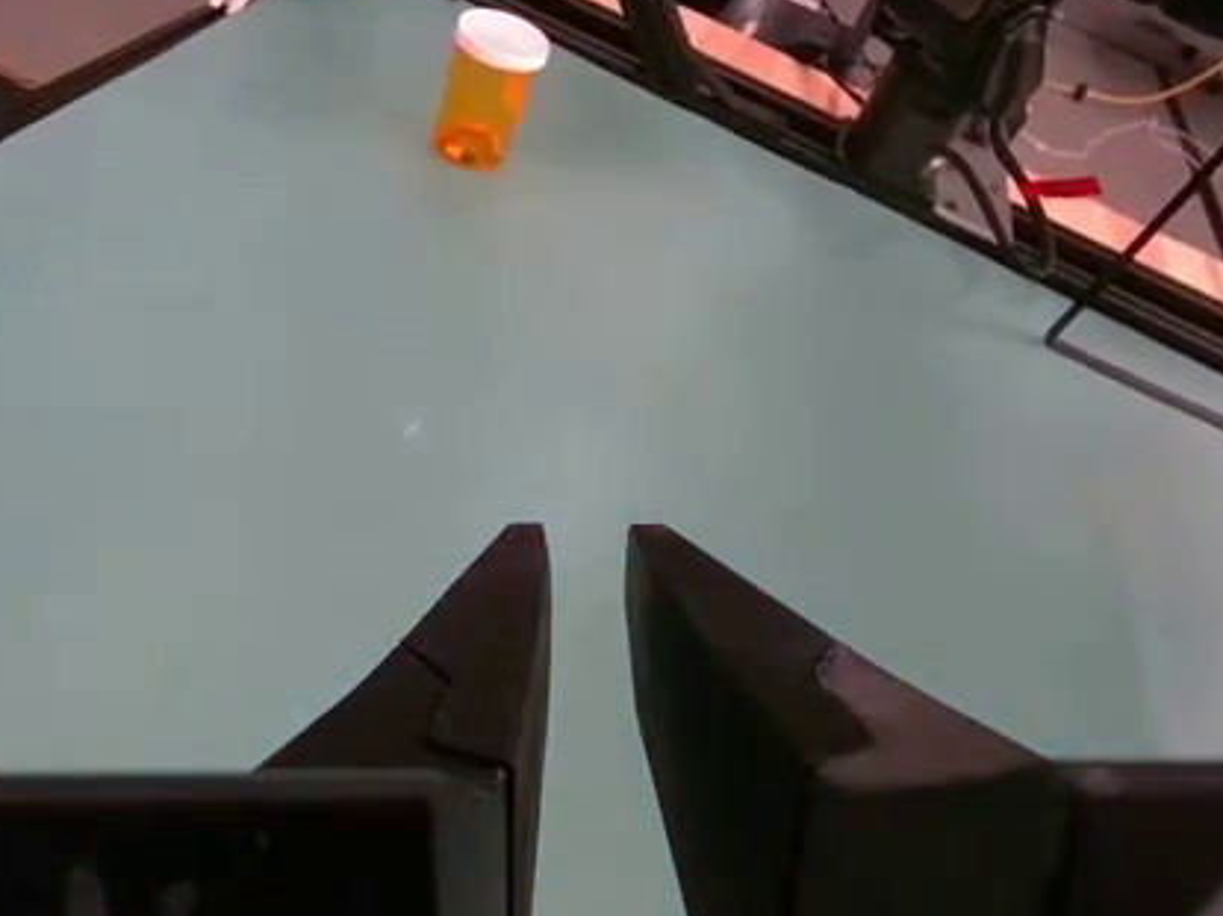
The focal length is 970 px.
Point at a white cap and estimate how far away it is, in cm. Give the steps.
Pixel: (499, 36)
Edges: (459, 25), (545, 54)
Size in the image = sqrt((545 - 459)^2 + (54 - 25)^2) = 91 px
Physical size ≈ 4.4 cm
Distance = focal length * physical size / size in the image = 970 * 4.4 / 91 = 46.9 cm
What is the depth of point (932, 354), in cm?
49.7
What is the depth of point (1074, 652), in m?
0.381
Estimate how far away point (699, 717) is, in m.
0.082
